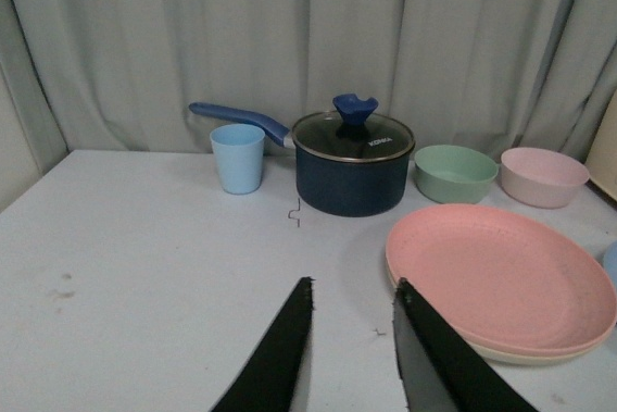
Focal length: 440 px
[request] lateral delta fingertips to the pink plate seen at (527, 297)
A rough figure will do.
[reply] Estimate: 9 inches to the right.
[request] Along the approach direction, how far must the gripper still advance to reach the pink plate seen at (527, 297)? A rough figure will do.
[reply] The pink plate seen at (527, 297) is 10 inches ahead.
